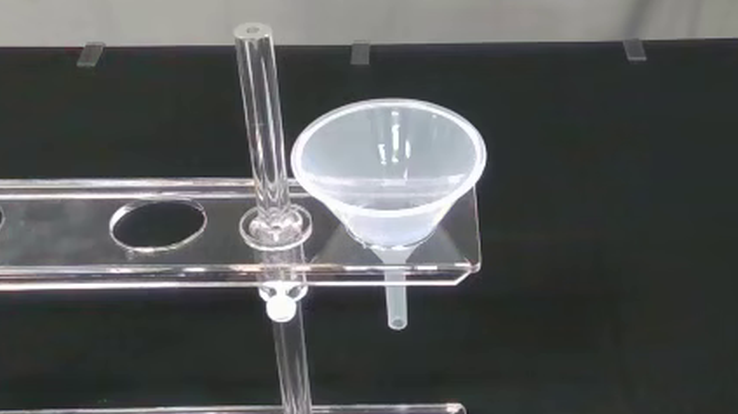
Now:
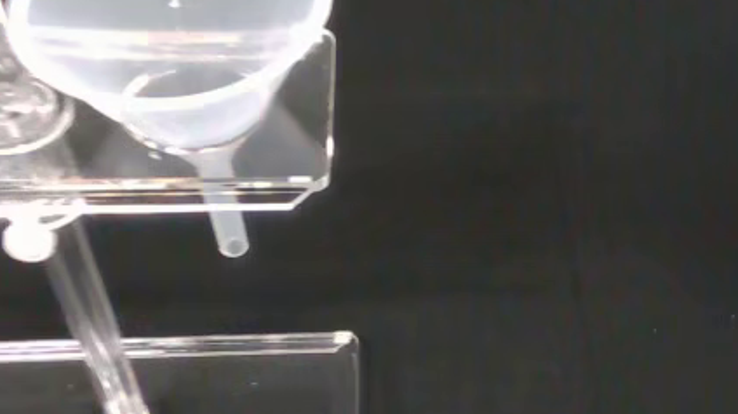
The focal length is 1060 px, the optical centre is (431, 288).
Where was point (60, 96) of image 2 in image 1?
[305, 218]
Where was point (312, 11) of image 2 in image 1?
[473, 167]
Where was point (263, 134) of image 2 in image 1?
[429, 244]
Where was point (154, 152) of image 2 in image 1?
[361, 250]
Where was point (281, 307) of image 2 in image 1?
[405, 386]
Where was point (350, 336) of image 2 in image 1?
[459, 407]
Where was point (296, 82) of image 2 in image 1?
[452, 209]
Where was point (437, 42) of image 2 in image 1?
[512, 200]
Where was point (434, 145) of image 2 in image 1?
[513, 274]
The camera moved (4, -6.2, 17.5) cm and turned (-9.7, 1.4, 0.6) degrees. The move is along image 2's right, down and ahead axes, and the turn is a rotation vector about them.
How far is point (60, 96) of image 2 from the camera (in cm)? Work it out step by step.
Same point in image 1: (305, 218)
Lens distortion: small
Without the rotation = (305, 218) rotated by (9.7, -1.4, -0.6) degrees = (273, 35)
Parallax in x = 273 - 60 = 213 px
Pixels from centre = 273 - 431 = -158 px
Depth = (focal length × move right - pixels from centre × move ahead) / parallax = (1060 × 4 - (-158) × 17.5) / 213 = (4240 - (-2765)) / 213 = 7005 / 213 = 32.9 cm
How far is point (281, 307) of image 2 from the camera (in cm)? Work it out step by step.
Same point in image 1: (405, 386)
Lens distortion: small
Without the rotation = (405, 386) rotated by (9.7, -1.4, -0.6) degrees = (379, 207)
Parallax in y = 207 - 307 = -100 px
Pixels from centre = 207 - 288 = -81 px
Depth = (focal length × move down - pixels from centre × move ahead) / parallax = (1060 × (-6.2) - (-81) × 17.5) / (-100) = (-6572 - (-1417.5)) / (-100) = -5154.5 / (-100) = 51.5 cm
